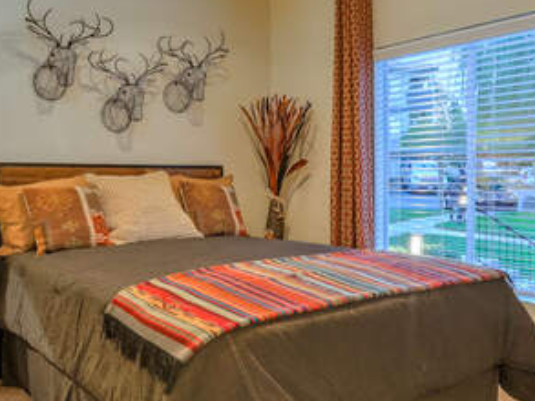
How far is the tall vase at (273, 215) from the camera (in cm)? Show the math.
Edge pixels: (276, 197), (274, 240)
Actual size ≈ 32.4 cm
Size in the image = √((276 − 274)² + (240 − 197)²) = 43 px
Focal length ≈ 540 px
Depth = focal length × actual size / size in the image = 540 × 32.4 / 43 = 406.9 cm
